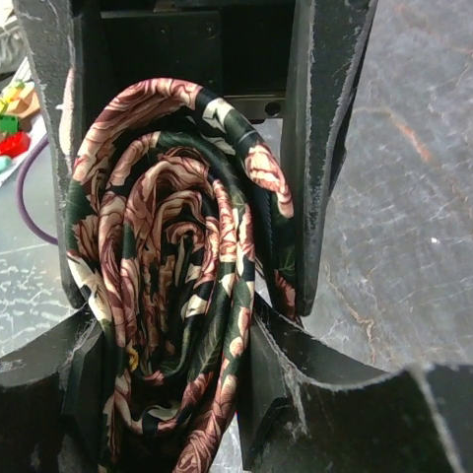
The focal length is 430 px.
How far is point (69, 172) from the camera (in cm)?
11.2
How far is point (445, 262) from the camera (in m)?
0.30
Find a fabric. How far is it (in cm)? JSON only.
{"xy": [179, 211], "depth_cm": 12.1}
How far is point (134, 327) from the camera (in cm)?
10.6
